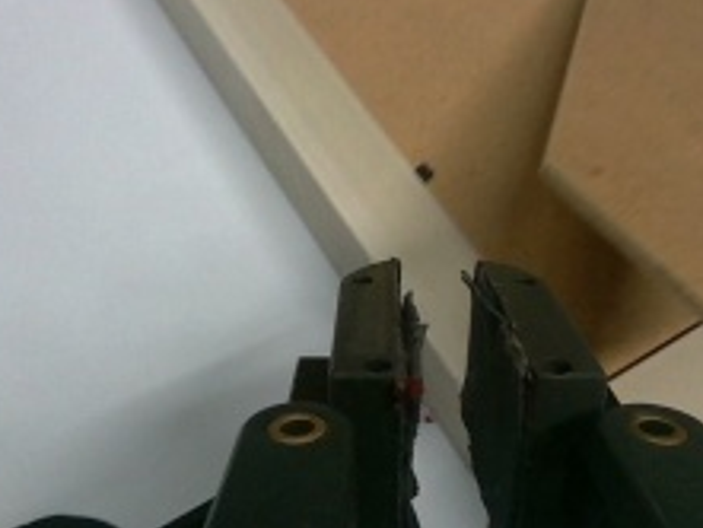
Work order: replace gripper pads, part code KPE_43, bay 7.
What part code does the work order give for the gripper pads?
The part code given is KPE_43.

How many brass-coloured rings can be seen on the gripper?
Two brass-coloured rings can be seen.

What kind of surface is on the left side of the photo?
A plain white surface

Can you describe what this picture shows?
A dark two-fingered gripper with worn pads is held over a pale, straight bar that runs between a plain white surface and some brown boards.

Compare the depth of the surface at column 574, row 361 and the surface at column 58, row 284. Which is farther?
Of the surface at column 574, row 361 and the surface at column 58, row 284, the one sitting further away is the surface at column 58, row 284.

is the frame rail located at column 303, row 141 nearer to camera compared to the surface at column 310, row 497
No

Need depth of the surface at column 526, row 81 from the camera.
Measured from the camera, the surface at column 526, row 81 is 19.5 cm away.

